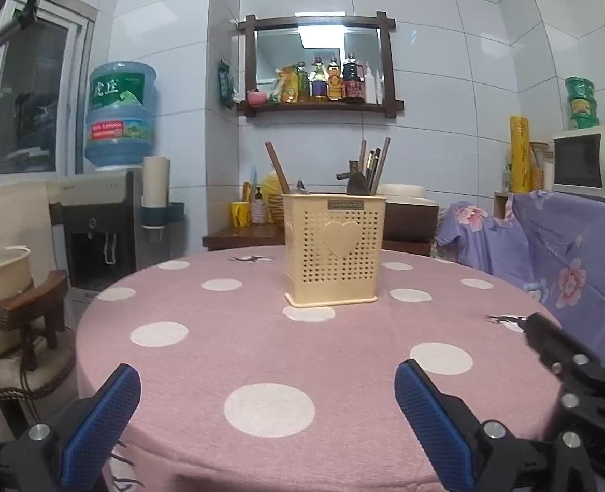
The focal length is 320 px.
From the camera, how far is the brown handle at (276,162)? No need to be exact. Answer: The camera is 18 in from the brown handle at (276,162).
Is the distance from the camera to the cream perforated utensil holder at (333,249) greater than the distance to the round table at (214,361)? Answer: Yes.
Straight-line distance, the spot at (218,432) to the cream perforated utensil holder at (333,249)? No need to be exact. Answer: My estimate is 11 in.
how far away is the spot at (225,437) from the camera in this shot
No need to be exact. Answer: It's about 7 in away.
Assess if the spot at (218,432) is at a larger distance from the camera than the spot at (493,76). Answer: No.
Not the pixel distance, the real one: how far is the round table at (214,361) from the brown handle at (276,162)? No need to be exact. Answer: Roughly 12 in in a straight line.
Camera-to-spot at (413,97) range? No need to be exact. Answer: It's 53 in away.
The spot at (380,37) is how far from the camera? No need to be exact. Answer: Roughly 51 in from the viewpoint.
